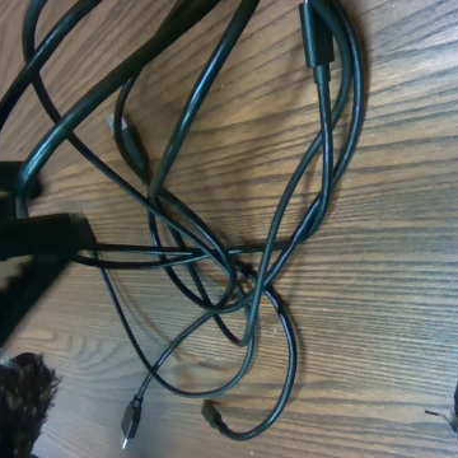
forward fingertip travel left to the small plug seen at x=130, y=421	21.6 cm
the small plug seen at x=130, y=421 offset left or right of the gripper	12.8 cm left
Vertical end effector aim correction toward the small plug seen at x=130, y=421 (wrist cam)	down
